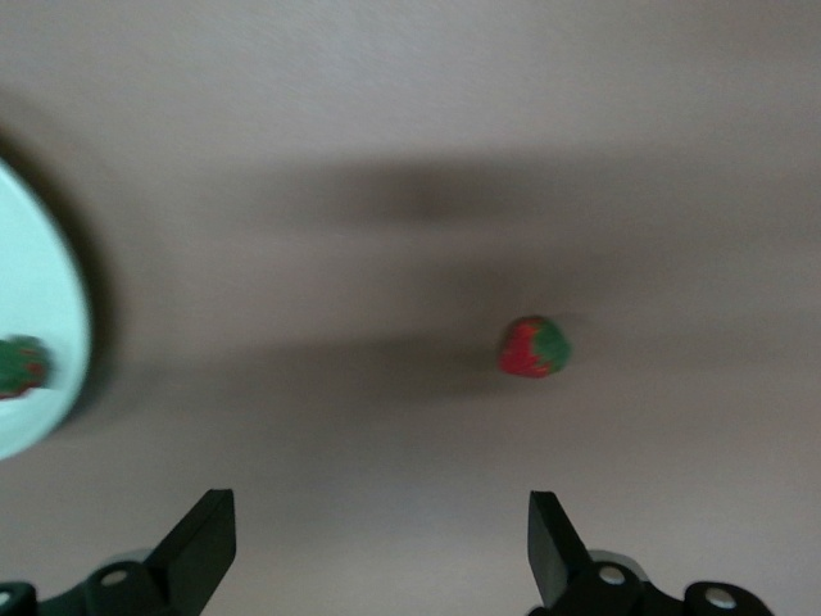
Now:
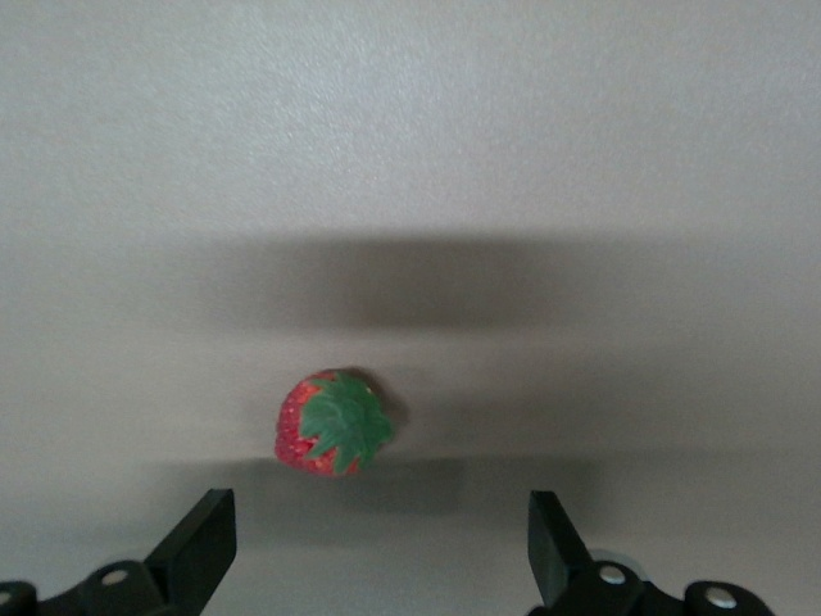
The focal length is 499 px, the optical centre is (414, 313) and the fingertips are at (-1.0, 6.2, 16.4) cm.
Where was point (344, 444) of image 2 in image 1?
[555, 359]
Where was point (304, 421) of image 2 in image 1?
[535, 347]
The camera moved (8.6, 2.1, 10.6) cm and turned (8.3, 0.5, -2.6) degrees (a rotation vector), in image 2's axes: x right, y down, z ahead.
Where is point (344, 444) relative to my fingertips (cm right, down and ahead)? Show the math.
Same point in image 1: (555, 359)
Lens distortion: small
With the camera's turn undone = (555, 359) rotated by (-8.3, -0.5, 2.6) degrees = (550, 440)
Disparity in x = 550 - 344 = 206 px
Pixels from centre = 550 - 414 = 136 px
Depth = (focal length * move right - pixels from centre * move ahead) / disparity = (499 * 8.6 - 136 * 10.6) / 206 = (4291.4 - 1441.6) / 206 = 2849.8 / 206 = 13.8 cm
Right of the camera = (x - centre x) * depth / focal length = (344 - 414) * 13.8 / 499 = -1.9 cm
Down from the camera = (y - centre y) * depth / focal length = (444 - 313) * 13.8 / 499 = 3.6 cm
From the fingertips = (right, down, depth) - fingertips = (-1.9, 3.6, 13.8) - (-1.0, 6.2, 16.4) = (-0.9, -2.6, -2.6) cm
Is that point where the fingertips would close? no
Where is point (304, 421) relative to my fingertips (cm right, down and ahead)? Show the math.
Same point in image 1: (535, 347)
Lens distortion: small
With the camera's turn undone = (535, 347) rotated by (-8.3, -0.5, 2.6) degrees = (530, 426)
Disparity in x = 530 - 304 = 226 px
Pixels from centre = 530 - 414 = 116 px
Depth = (focal length * move right - pixels from centre * move ahead) / disparity = (499 * 8.6 - 116 * 10.6) / 226 = (4291.4 - 1229.6) / 226 = 3061.8 / 226 = 13.5 cm
Right of the camera = (x - centre x) * depth / focal length = (304 - 414) * 13.5 / 499 = -3.0 cm
Down from the camera = (y - centre y) * depth / focal length = (421 - 313) * 13.5 / 499 = 2.9 cm
From the fingertips = (right, down, depth) - fingertips = (-3.0, 2.9, 13.5) - (-1.0, 6.2, 16.4) = (-2.0, -3.3, -2.9) cm
Is that point where the fingertips would close? no
